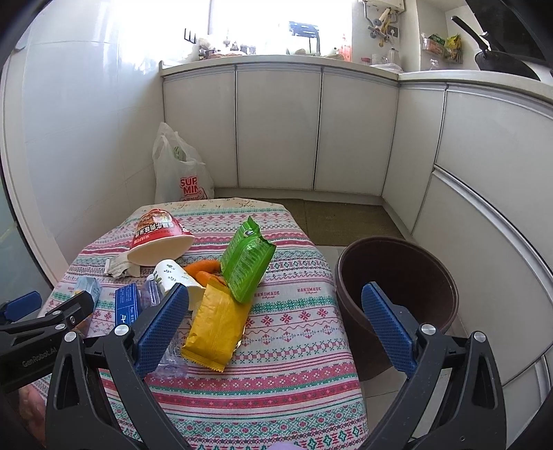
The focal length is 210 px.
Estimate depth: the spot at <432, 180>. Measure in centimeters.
64.1cm.
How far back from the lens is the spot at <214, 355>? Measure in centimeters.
22.5cm.
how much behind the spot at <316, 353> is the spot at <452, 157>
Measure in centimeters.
25.6cm.
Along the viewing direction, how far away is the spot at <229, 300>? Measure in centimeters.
29.7cm.
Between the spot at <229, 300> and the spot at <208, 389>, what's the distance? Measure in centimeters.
13.8cm.
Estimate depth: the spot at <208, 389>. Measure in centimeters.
20.3cm.
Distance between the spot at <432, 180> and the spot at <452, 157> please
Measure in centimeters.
14.3cm.
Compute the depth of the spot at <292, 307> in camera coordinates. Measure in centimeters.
32.4cm.
